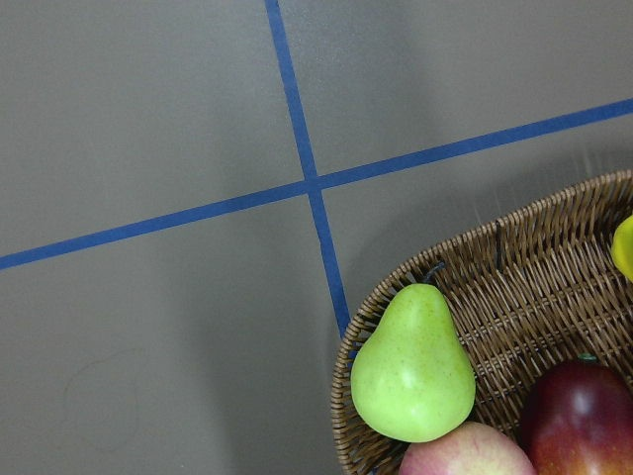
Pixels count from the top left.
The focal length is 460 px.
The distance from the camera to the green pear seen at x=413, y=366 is 26.5 cm.
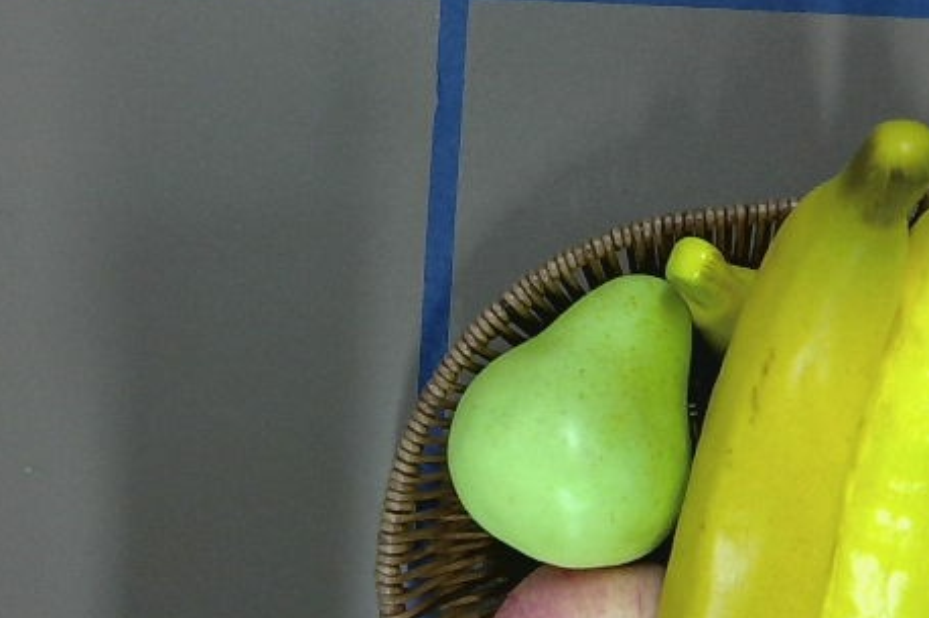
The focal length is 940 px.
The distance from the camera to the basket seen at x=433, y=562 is 30.7 cm.
